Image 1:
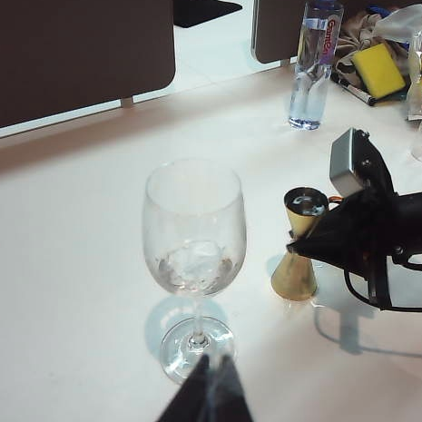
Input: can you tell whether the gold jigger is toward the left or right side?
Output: right
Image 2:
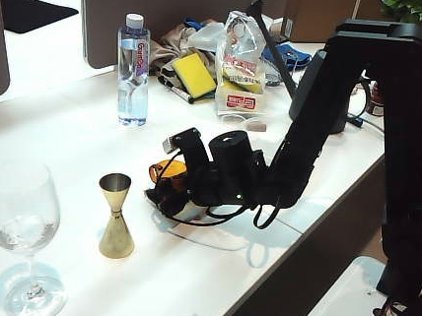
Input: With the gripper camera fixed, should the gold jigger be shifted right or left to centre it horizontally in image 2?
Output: right
